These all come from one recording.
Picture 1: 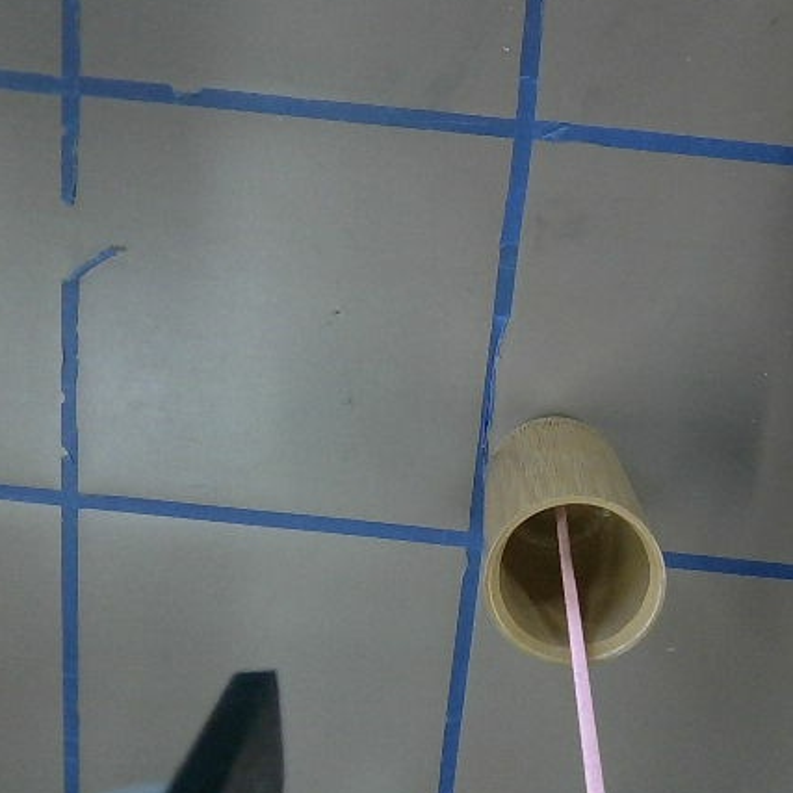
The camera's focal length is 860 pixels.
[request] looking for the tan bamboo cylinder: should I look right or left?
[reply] right
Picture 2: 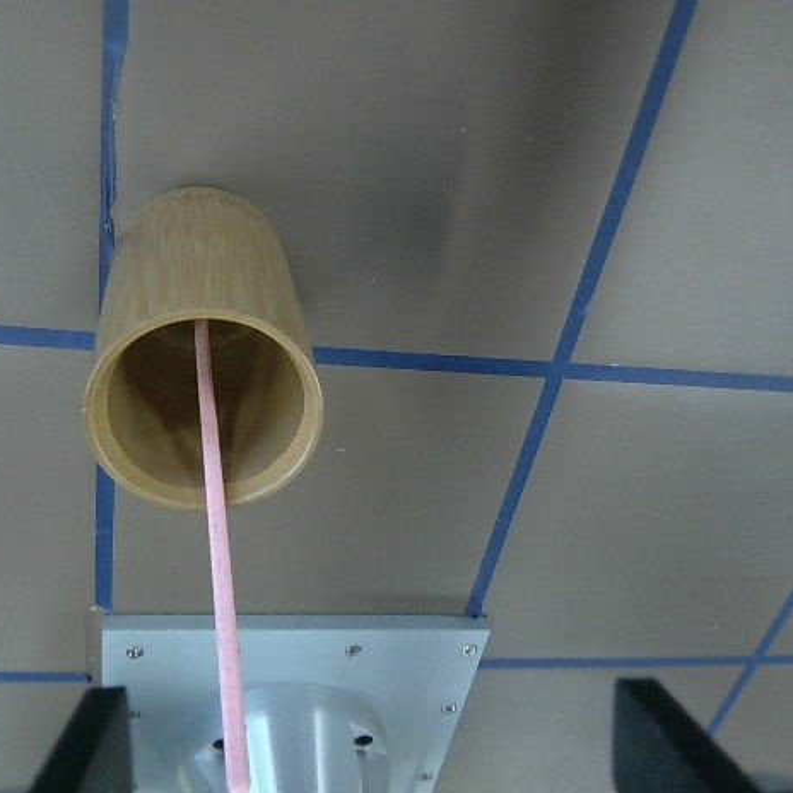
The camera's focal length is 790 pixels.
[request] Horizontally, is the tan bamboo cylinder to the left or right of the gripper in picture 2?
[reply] left
